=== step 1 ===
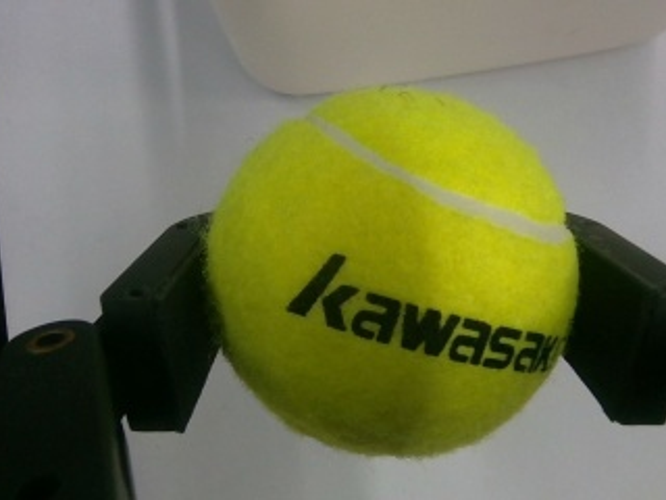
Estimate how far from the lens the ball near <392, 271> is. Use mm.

65

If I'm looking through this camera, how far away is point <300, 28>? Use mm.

174

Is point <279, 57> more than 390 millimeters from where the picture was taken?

No.

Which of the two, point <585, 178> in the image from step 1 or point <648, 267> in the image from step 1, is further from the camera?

point <585, 178> in the image from step 1

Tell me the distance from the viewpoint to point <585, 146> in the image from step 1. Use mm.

251

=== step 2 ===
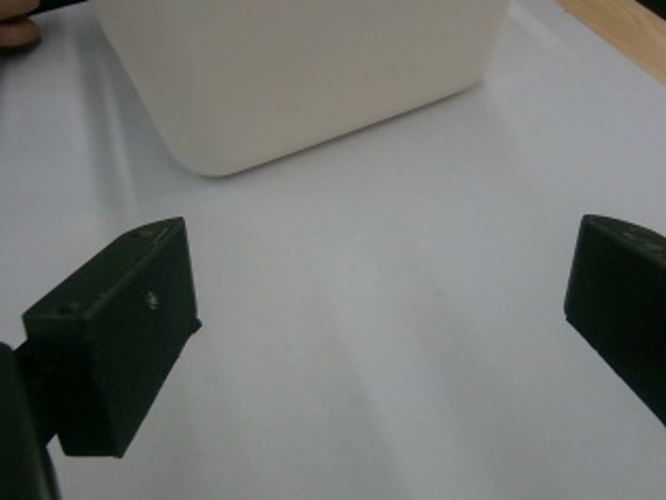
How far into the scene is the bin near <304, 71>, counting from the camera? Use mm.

261

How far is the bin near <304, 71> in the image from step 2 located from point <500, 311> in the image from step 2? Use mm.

174

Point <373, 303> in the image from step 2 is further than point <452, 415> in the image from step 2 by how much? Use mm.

36

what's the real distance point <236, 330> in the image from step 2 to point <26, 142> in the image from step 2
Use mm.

234

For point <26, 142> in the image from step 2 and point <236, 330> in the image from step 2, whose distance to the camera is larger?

point <26, 142> in the image from step 2

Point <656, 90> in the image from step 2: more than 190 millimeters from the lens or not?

Yes.

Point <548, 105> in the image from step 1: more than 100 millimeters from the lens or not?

Yes.

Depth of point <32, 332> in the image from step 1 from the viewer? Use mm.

73

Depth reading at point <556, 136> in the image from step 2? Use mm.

314

